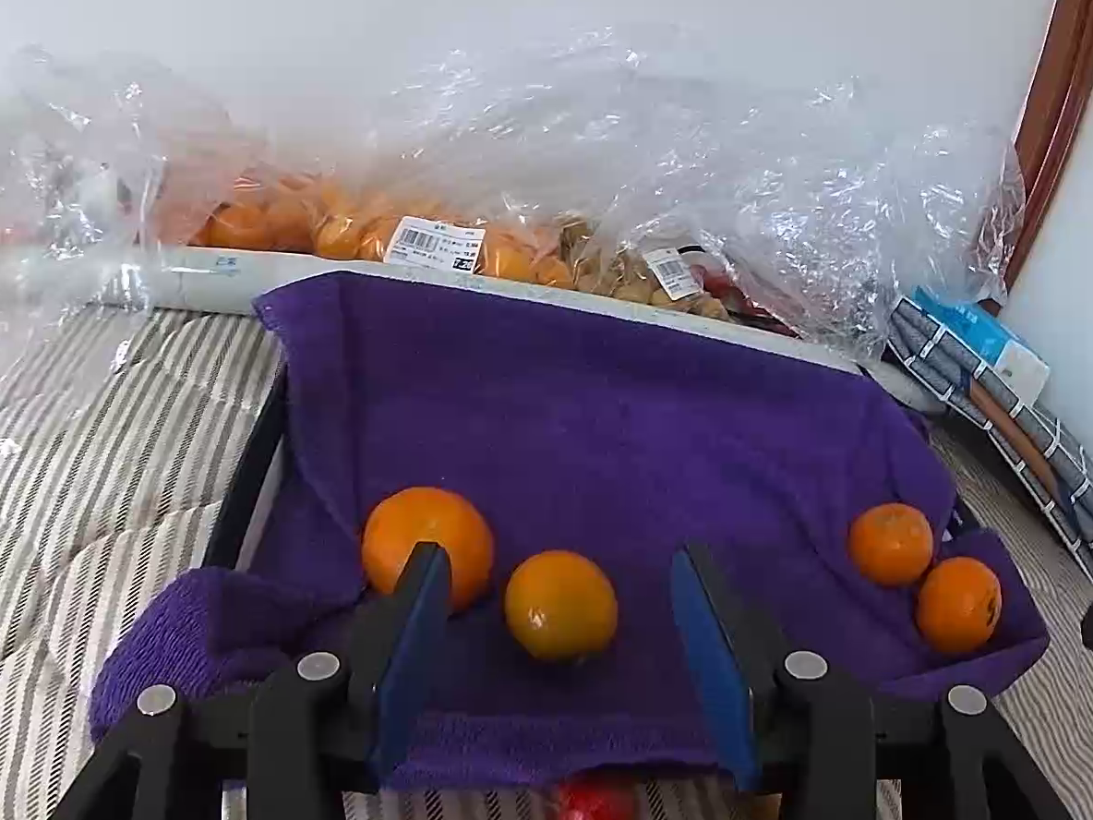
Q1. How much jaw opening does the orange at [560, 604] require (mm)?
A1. 33 millimetres

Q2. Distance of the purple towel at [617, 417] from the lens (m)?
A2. 0.272 metres

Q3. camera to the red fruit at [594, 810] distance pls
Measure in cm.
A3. 11.6 centimetres

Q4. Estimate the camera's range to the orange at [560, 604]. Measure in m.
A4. 0.152 metres

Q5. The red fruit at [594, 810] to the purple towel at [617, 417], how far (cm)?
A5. 18.5 centimetres

